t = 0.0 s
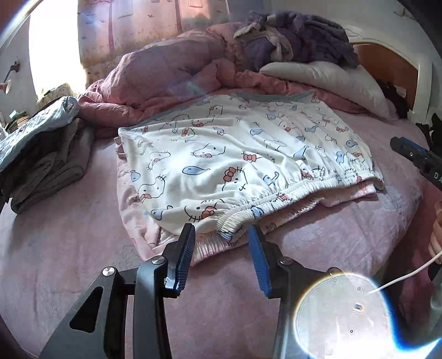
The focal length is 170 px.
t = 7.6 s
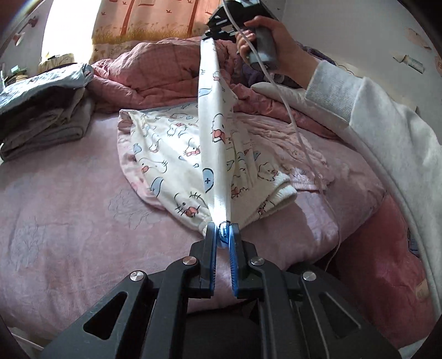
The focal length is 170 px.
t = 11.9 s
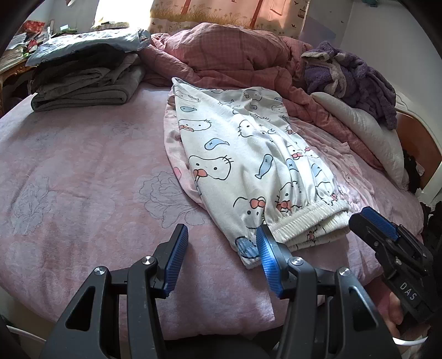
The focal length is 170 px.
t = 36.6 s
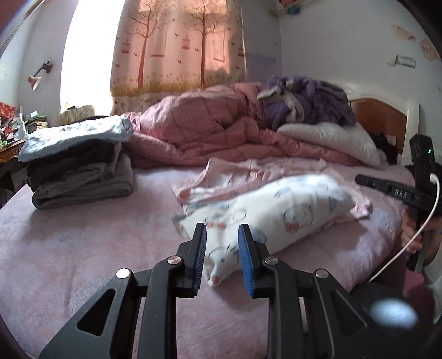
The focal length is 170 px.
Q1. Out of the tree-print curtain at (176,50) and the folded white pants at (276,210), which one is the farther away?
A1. tree-print curtain

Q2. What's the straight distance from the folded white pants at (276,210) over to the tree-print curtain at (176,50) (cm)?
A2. 149.4

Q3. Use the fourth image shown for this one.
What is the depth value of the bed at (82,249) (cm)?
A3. 17.6

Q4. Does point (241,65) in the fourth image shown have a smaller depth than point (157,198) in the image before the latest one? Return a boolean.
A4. False

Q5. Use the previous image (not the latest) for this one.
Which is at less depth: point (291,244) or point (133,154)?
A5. point (291,244)

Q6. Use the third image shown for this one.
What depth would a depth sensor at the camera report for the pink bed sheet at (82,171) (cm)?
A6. 14.0

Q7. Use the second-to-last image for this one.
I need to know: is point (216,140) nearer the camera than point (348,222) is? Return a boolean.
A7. False

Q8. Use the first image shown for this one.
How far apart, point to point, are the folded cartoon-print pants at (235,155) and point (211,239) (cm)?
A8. 11.8

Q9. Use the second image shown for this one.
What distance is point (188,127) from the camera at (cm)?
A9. 29.5

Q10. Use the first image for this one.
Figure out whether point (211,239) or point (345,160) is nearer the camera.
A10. point (211,239)

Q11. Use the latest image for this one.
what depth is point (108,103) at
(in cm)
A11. 103.3

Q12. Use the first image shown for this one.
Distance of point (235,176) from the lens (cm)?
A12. 18.8

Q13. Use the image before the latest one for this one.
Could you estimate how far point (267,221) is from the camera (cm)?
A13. 13.4

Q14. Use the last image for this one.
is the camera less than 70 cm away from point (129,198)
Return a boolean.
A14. True

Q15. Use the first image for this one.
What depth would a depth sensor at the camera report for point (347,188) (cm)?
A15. 16.8

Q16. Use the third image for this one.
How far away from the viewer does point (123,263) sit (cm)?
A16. 10.0

